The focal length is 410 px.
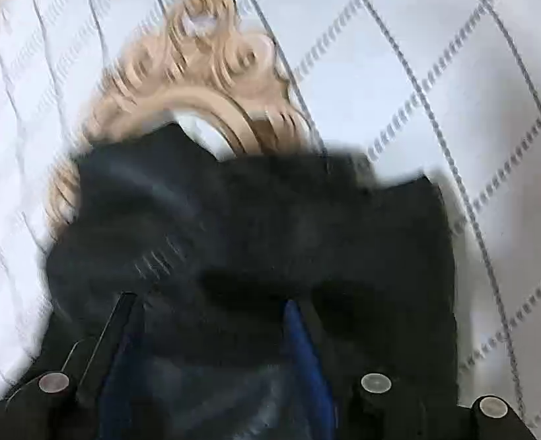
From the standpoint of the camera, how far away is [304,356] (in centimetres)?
9.1

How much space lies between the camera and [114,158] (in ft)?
0.587

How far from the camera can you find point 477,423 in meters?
0.063

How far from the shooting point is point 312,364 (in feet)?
0.278

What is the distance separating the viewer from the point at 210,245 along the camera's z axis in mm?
168

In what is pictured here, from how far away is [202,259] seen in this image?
6.62 inches

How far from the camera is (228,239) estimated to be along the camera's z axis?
0.166 m

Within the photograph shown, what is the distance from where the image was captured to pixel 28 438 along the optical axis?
5.1 cm

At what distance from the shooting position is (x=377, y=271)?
6.02 inches
